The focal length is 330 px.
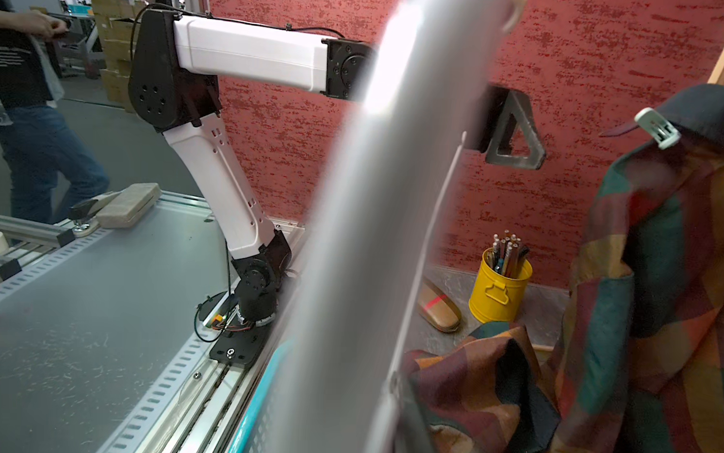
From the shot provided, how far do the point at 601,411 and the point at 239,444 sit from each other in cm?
35.2

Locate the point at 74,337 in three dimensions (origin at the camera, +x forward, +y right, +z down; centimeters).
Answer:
(54.6, -44.8, 16.1)

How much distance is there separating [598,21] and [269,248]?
685 millimetres

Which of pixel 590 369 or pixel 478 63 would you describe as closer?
pixel 478 63

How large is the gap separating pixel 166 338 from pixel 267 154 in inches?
16.81

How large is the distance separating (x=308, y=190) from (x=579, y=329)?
64.8 cm

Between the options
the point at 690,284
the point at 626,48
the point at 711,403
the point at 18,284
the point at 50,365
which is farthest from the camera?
the point at 18,284

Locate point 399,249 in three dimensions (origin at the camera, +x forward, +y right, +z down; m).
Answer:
(0.062, 0.007, 0.004)

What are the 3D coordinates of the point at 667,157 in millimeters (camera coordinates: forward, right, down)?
(272, 273, -57)

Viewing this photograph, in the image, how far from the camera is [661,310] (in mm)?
333

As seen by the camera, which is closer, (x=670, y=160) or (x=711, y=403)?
(x=670, y=160)

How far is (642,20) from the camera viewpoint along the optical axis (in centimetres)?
53.7

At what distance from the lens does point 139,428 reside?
0.445 meters

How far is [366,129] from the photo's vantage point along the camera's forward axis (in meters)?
0.060

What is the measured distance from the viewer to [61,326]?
1.845 ft

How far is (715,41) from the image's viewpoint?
1.729ft

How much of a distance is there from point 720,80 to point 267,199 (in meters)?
0.857

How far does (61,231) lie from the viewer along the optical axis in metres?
0.726

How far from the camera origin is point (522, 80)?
24.43 inches

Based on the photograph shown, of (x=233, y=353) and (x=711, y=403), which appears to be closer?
(x=711, y=403)

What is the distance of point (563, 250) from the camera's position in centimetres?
76.6

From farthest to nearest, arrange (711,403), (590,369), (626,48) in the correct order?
(626,48), (711,403), (590,369)

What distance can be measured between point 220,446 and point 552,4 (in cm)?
73.9
